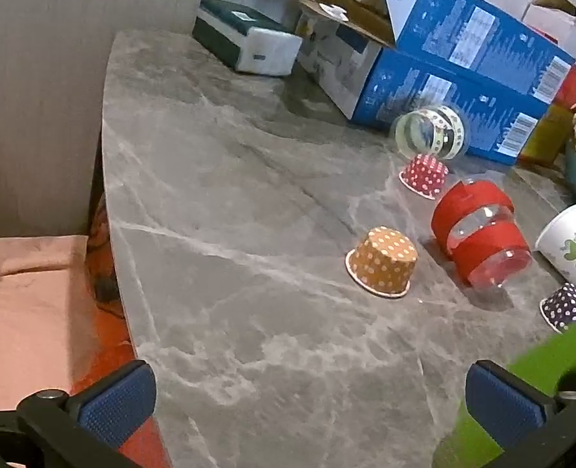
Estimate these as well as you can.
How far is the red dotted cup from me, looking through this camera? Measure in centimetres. 46.6 cm.
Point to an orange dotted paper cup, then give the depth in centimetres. [383, 262], 31.1 cm
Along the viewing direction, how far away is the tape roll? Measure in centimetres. Looks like 51.0 cm.
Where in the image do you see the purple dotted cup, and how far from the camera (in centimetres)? [567, 307], 35.4 cm
